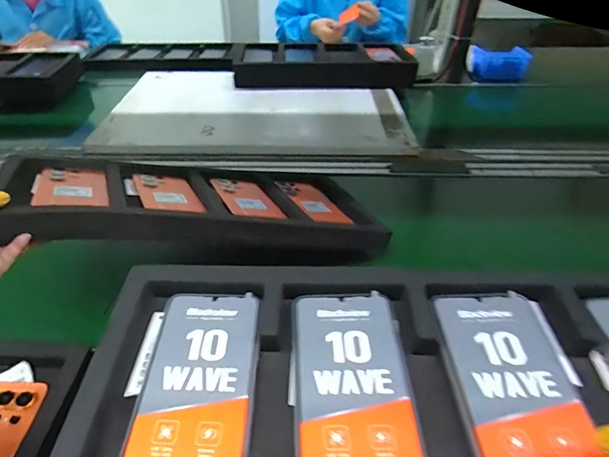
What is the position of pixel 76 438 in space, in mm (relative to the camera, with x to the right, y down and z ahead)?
(-143, 132, 251)

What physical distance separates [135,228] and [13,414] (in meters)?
0.217

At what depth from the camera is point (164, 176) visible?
60.2 cm

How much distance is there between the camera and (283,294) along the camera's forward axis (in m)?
0.342

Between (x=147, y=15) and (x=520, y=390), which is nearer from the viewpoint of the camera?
(x=520, y=390)

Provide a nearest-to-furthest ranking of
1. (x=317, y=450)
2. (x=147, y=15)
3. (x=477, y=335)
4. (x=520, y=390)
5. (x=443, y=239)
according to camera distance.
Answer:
(x=317, y=450) < (x=520, y=390) < (x=477, y=335) < (x=443, y=239) < (x=147, y=15)

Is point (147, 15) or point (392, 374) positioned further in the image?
point (147, 15)

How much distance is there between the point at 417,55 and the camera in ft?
3.932

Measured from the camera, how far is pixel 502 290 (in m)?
0.347

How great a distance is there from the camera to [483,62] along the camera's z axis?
3.953 ft

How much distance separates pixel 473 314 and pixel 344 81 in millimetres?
907

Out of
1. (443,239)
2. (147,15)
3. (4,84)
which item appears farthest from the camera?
(147,15)

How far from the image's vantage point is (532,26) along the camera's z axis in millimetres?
2412

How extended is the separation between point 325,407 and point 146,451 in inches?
4.61

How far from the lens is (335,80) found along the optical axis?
111.2 centimetres

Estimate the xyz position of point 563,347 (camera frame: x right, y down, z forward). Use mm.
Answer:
(196, 90, 326)

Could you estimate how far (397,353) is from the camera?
308 millimetres

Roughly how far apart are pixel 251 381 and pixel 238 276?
92 millimetres

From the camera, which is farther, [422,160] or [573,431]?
[422,160]

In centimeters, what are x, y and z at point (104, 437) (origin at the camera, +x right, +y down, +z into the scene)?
(-13.2, 13.7, 26.5)

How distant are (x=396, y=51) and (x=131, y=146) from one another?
2.698 feet

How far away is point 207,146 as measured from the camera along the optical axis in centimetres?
85.1

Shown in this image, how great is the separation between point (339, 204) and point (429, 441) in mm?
433
